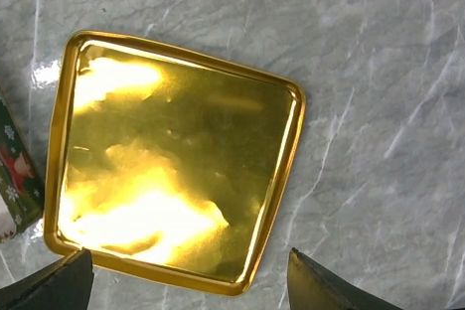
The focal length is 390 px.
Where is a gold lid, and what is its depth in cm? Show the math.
Position in the image: (175, 140)
Edges: (51, 134), (282, 194)
Apparent size = sqrt((282 - 51)^2 + (194 - 134)^2) = 239 px
Actual size ≈ 18.4 cm
Depth = focal length * actual size / apparent size = 390 * 18.4 / 239 = 30.0 cm
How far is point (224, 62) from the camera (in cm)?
27.5
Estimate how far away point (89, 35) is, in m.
0.276
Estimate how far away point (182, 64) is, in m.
0.280
